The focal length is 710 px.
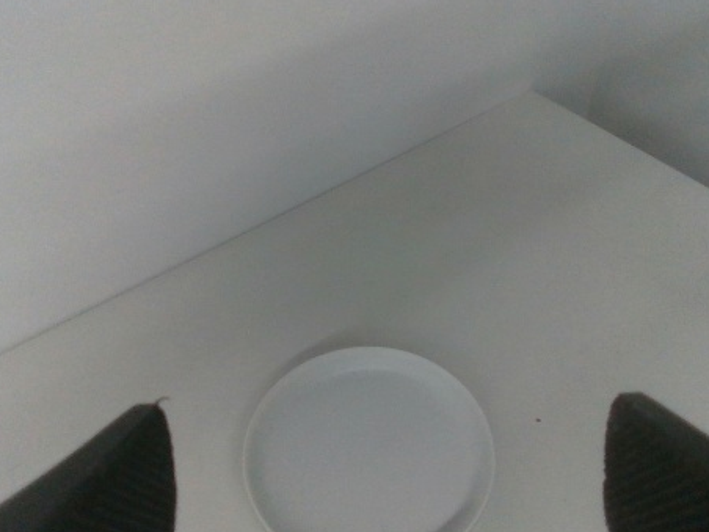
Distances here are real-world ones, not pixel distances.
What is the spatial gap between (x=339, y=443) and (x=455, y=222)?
28.7 centimetres

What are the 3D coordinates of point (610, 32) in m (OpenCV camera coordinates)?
(0.348, -0.317, 0.962)

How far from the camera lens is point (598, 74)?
3.304 feet

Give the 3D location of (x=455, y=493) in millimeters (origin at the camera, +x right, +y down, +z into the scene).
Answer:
(76, 171, 530)

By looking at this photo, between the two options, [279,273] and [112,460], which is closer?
[112,460]

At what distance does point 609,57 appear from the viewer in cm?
98.9

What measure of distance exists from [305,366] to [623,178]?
427mm

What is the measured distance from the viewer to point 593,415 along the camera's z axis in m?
0.574

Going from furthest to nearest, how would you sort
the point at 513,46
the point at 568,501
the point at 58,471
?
the point at 513,46 → the point at 568,501 → the point at 58,471

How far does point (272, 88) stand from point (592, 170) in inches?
14.74

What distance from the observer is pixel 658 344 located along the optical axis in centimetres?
62.1

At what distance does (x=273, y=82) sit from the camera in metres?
0.653

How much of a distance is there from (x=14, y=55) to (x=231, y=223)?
0.273m

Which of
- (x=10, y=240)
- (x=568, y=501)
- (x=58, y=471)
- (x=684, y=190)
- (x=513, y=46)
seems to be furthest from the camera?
(x=513, y=46)

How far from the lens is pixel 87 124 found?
0.562 meters

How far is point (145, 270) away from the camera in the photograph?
27.23 inches

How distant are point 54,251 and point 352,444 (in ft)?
0.988

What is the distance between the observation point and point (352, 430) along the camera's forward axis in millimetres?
573

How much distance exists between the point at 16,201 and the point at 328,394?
0.291m

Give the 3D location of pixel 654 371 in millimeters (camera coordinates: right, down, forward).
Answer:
(256, 90, 601)

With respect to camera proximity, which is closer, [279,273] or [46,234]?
[46,234]

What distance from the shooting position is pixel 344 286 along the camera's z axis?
2.256 feet
